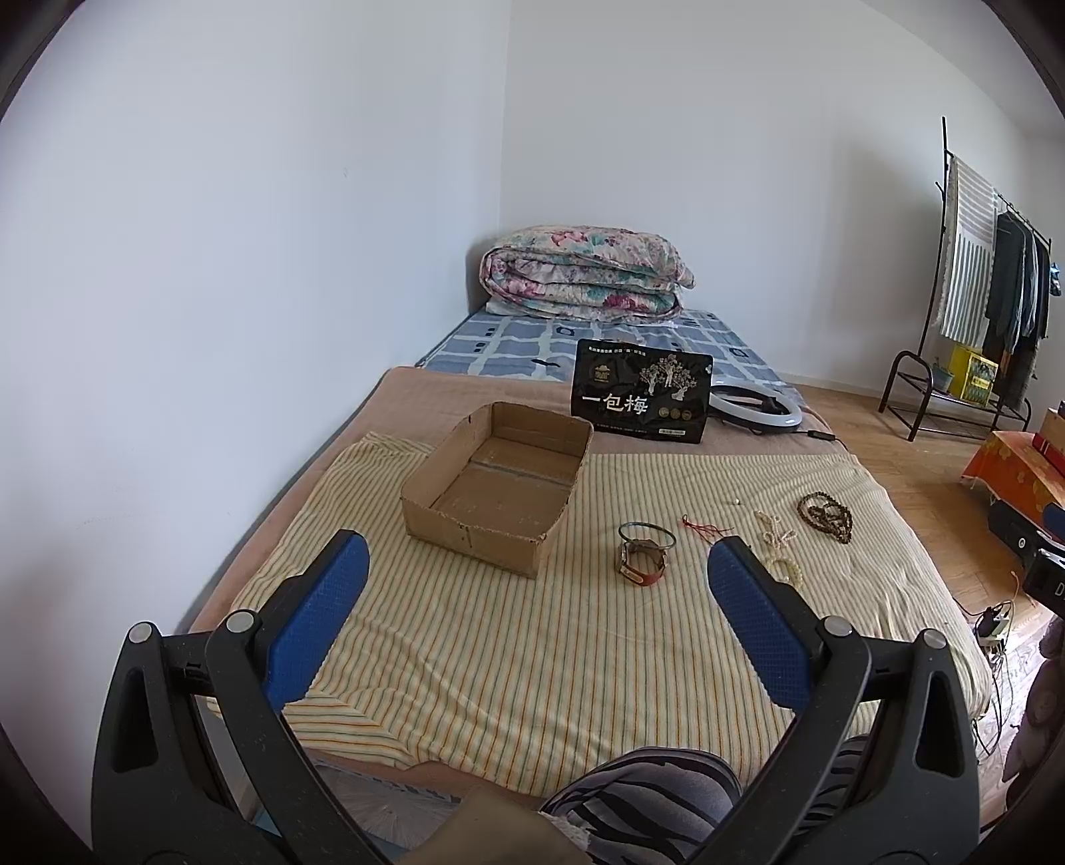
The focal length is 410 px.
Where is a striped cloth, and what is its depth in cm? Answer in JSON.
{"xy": [519, 683], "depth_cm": 30.4}
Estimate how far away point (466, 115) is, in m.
1.028
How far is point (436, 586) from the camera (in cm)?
39.4
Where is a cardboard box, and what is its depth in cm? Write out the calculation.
Pixel: (490, 497)
Edges: (430, 454), (566, 502)
Size in pixels = √((566 - 430)² + (502 - 454)²) = 144 px
Real size ≈ 18.5 cm
Distance from the camera = focal length · real size / size in pixels = 410 · 18.5 / 144 = 52.7 cm
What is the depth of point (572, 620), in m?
0.368
